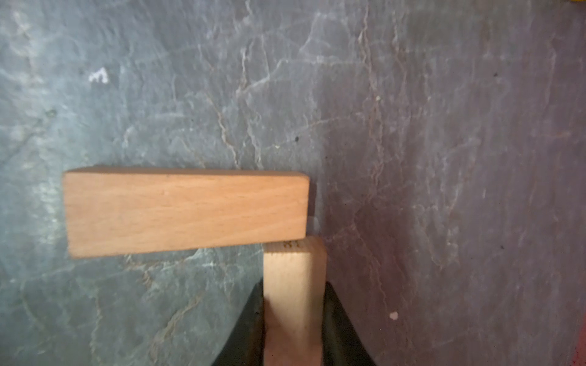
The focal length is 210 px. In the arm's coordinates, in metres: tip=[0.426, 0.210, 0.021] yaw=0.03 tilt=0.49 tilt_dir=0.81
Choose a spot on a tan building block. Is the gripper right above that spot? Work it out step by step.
Tan building block: at (294, 266)
Where the gripper would land: (291, 296)
Gap right in the picture ≈ -0.002 m
Gap up in the picture ≈ 0.020 m
Picture right, in the arm's axes = (cos(yaw), sin(yaw)) = (cos(0.03), sin(0.03)) = (1.000, 0.030)
Picture up, in the arm's axes = (-sin(yaw), cos(yaw)) = (-0.030, 1.000)
Move = gap right × picture right + gap up × picture up = -0.002 × (1.000, 0.030) + 0.020 × (-0.030, 1.000) = (-0.003, 0.020) m
Goal = tip + move = (0.426, 0.210) + (-0.003, 0.020) = (0.423, 0.230) m
Distance to move = √((-0.003)² + 0.020²) = 0.02022 m
Lined up (within 0.02 m)? 0.02022 ≥ 0.02, so no
